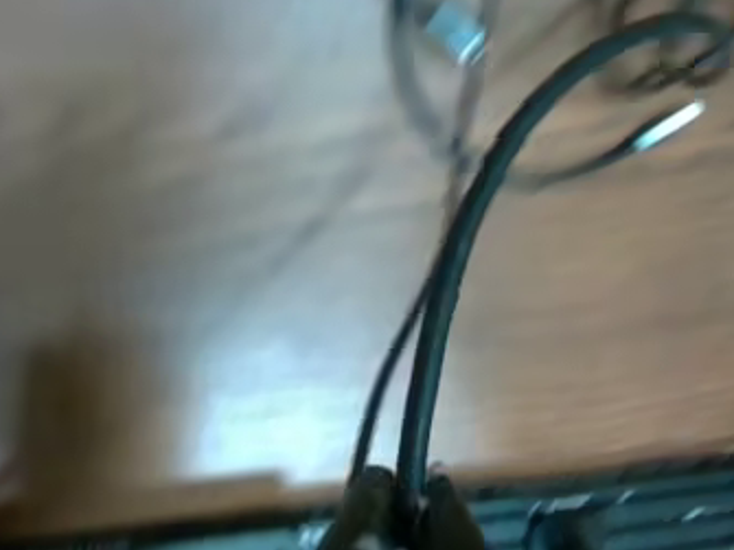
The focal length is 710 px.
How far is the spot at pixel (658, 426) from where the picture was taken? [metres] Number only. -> 0.420
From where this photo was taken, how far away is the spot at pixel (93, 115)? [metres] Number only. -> 0.309
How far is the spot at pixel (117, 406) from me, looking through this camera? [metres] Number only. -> 0.349
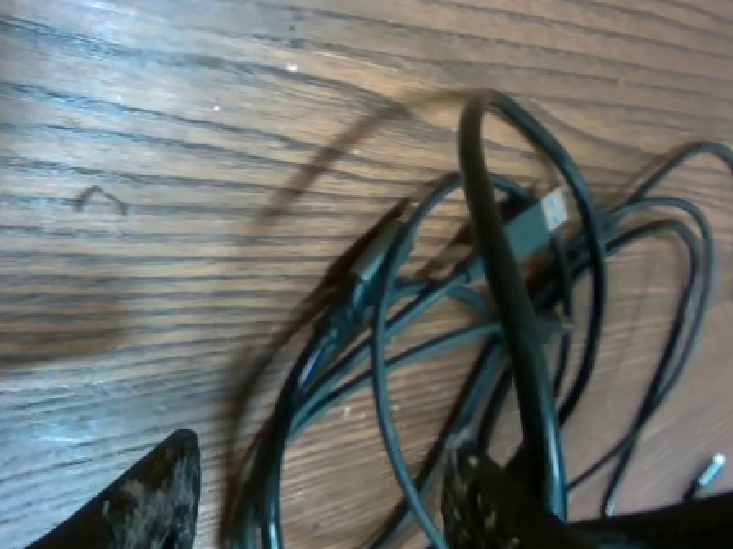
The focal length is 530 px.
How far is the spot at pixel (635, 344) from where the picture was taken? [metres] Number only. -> 0.270
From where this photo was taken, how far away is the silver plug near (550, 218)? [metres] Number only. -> 0.180
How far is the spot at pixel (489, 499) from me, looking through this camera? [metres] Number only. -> 0.070
